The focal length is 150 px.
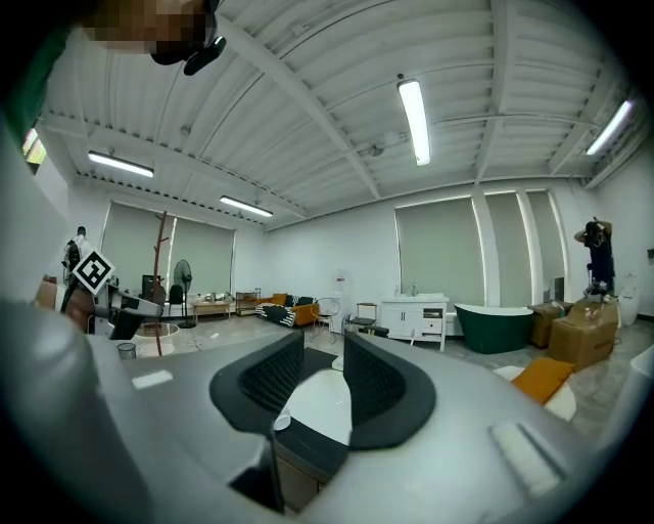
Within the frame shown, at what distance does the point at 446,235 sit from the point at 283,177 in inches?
119.14

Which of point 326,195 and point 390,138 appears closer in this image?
point 390,138

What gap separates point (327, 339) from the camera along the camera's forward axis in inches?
98.79

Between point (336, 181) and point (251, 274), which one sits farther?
point (251, 274)

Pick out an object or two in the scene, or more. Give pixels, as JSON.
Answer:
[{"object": "basin", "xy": [318, 404]}]

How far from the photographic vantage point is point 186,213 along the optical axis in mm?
2987

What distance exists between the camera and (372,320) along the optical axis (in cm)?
230.0

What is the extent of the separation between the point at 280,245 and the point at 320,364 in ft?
13.35

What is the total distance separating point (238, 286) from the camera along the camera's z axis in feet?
13.08

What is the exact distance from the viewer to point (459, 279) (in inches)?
83.17

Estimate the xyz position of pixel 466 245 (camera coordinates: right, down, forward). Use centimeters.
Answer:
(247.4, -19.5, 210.4)

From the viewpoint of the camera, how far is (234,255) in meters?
3.97

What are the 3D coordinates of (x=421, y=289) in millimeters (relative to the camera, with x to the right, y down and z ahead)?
(1742, 577, 2440)

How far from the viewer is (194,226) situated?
3.25m

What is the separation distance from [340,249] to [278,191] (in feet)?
5.77

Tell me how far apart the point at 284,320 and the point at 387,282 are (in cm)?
222.5

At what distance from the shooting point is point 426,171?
2142mm
